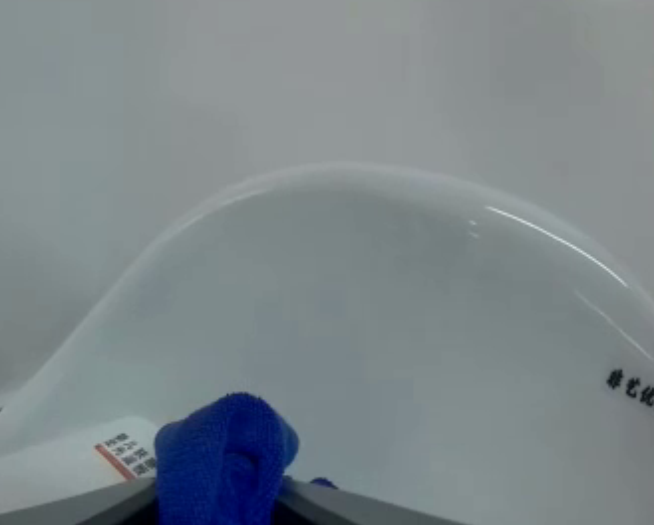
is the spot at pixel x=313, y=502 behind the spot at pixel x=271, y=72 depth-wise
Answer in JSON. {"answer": false}
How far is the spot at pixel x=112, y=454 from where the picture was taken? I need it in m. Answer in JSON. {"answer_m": 0.102}
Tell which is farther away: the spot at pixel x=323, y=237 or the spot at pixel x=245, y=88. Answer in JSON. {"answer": "spot at pixel x=245, y=88"}
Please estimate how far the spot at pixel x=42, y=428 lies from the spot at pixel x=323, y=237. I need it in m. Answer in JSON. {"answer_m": 0.208}
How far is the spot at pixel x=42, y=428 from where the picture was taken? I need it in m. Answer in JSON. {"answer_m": 0.105}
